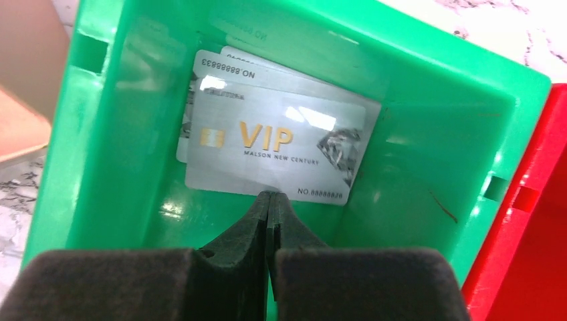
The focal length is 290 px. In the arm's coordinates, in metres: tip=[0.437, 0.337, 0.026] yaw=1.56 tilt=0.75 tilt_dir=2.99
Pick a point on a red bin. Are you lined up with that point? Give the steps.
Red bin: at (528, 267)
Going straight down, the gripper lands at: (272, 197)
Offset right in the image ~ 0.157 m
Offset up in the image ~ -0.050 m
Image right, in the arm's axes = (cos(yaw), sin(yaw)) = (cos(1.56), sin(1.56)) = (0.011, 1.000)
Image up, in the arm's axes = (-sin(yaw), cos(yaw)) = (-1.000, 0.011)
Move = offset right * image right + offset up * image up = 0.157 * (0.011, 1.000) + (-0.050) * (-1.000, 0.011) = (0.052, 0.156) m
Target = tip + move = (0.437, 0.337) + (0.052, 0.156) = (0.489, 0.493) m
Length of the move = sqrt(0.052**2 + 0.156**2) = 0.164 m
Lined up (within 0.02 m)? 0.164 >= 0.02, so no
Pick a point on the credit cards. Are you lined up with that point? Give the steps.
Credit cards: at (281, 143)
Going straight down, the gripper lands at: (272, 197)
Offset right in the image ~ 0.005 m
Offset up in the image ~ 0.028 m
Image right, in the arm's axes = (cos(yaw), sin(yaw)) = (cos(1.56), sin(1.56)) = (0.011, 1.000)
Image up, in the arm's axes = (-sin(yaw), cos(yaw)) = (-1.000, 0.011)
Move = offset right * image right + offset up * image up = 0.005 * (0.011, 1.000) + 0.028 * (-1.000, 0.011) = (-0.028, 0.005) m
Target = tip + move = (0.437, 0.337) + (-0.028, 0.005) = (0.409, 0.342) m
Length of the move = sqrt((-0.028)**2 + 0.005**2) = 0.028 m
Lined up (within 0.02 m)? 0.028 >= 0.02, so no
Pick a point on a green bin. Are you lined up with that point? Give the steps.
Green bin: at (100, 134)
Going straight down, the gripper lands at: (272, 197)
Offset right in the image ~ -0.046 m
Offset up in the image ~ 0.037 m
Image right, in the arm's axes = (cos(yaw), sin(yaw)) = (cos(1.56), sin(1.56)) = (0.011, 1.000)
Image up, in the arm's axes = (-sin(yaw), cos(yaw)) = (-1.000, 0.011)
Move = offset right * image right + offset up * image up = -0.046 * (0.011, 1.000) + 0.037 * (-1.000, 0.011) = (-0.038, -0.046) m
Target = tip + move = (0.437, 0.337) + (-0.038, -0.046) = (0.399, 0.291) m
Length of the move = sqrt((-0.038)**2 + (-0.046)**2) = 0.060 m
Lined up (within 0.02 m)? 0.060 >= 0.02, so no
